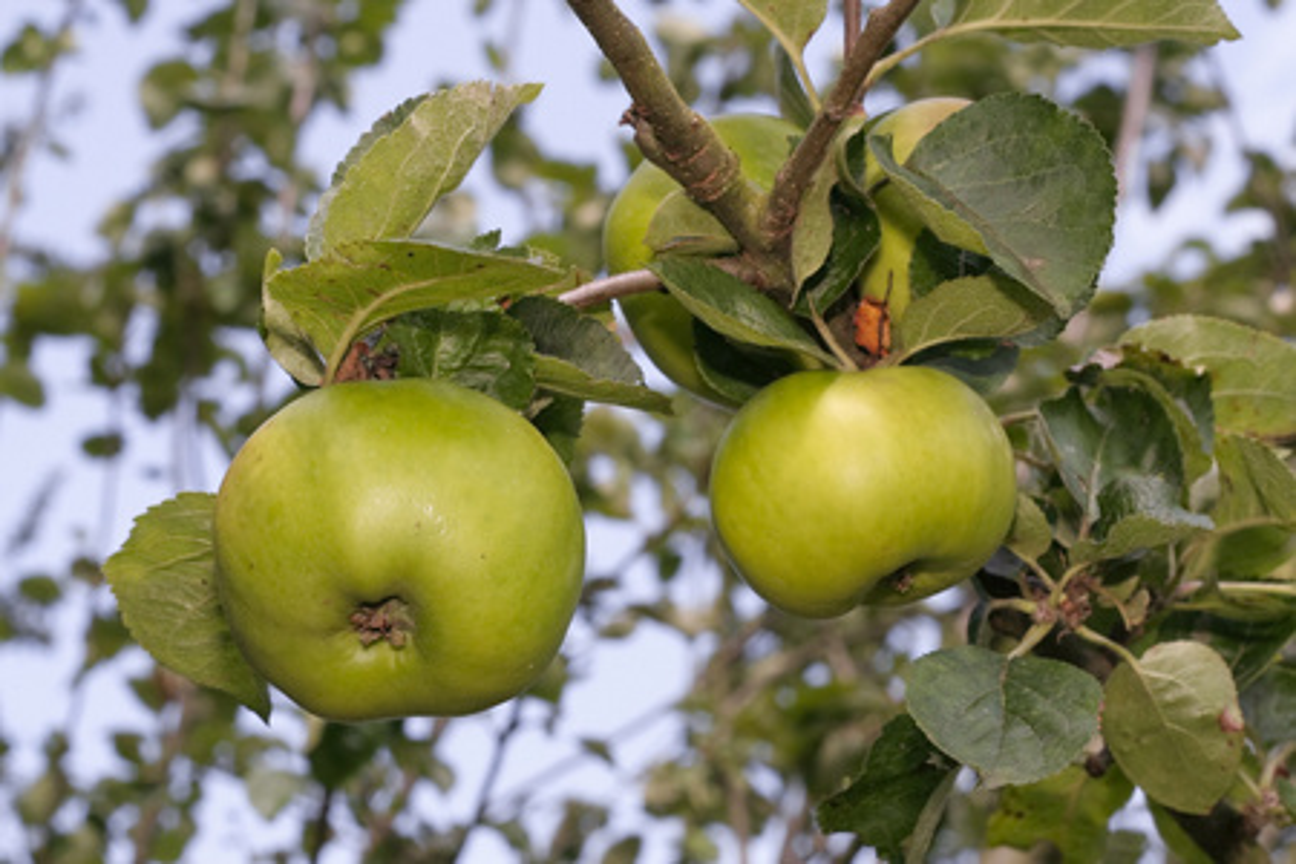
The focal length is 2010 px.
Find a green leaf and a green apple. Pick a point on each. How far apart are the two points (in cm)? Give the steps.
Green leaf: pixel (393, 289), depth ≈ 43.8 cm
Green apple: pixel (398, 551), depth ≈ 43.1 cm
Offset in the image plane ≈ 5.7 cm
Depth offset = 43.8 - 43.1 = 0.7 cm
Straight-line distance = √(offset in the image plane² + depth offset²) = √(5.7² + 0.7²) = 5.7 cm
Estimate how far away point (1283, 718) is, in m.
0.581
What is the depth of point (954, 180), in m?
0.460
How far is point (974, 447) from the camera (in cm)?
46.8
